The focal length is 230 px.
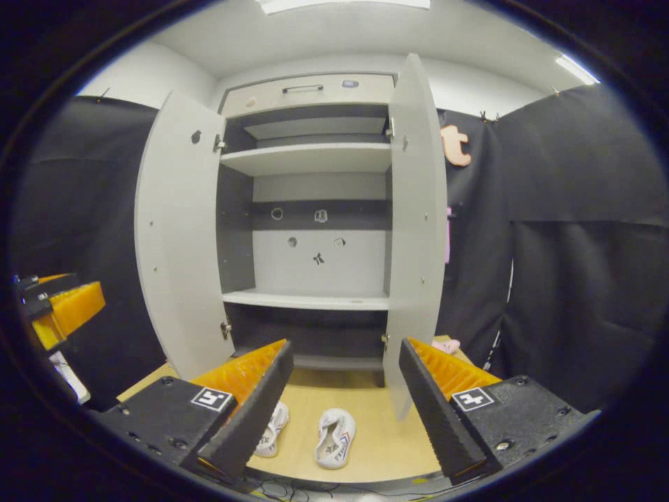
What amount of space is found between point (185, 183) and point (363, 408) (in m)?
0.799

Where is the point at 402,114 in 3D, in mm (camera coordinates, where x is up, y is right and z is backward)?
(315, 134, -359)

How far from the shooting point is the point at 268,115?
0.527m

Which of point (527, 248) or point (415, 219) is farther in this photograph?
point (527, 248)

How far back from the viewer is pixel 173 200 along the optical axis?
378 millimetres

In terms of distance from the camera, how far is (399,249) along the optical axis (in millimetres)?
463

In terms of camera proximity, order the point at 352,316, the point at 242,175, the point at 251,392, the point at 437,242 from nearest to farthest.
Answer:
the point at 251,392 → the point at 437,242 → the point at 242,175 → the point at 352,316

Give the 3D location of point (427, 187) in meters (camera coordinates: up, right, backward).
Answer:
(0.101, 0.129, -0.282)

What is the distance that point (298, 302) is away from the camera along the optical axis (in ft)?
1.849

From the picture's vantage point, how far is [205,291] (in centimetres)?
50.2

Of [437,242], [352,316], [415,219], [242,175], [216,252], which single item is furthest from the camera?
[352,316]

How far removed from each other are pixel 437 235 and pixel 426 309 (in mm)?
118

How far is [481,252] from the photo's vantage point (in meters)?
0.981

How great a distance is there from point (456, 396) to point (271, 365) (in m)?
0.099

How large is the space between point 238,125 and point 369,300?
73.5cm

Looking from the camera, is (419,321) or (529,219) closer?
(419,321)

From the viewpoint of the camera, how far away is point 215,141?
19.02 inches

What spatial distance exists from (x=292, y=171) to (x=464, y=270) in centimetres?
96.3

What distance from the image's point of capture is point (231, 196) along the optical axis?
24.99 inches

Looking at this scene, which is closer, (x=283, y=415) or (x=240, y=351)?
(x=283, y=415)

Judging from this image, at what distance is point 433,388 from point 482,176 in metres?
1.248

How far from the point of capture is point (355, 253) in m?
0.812

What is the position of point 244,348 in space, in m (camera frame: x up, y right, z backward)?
(-0.349, -0.287, -0.607)
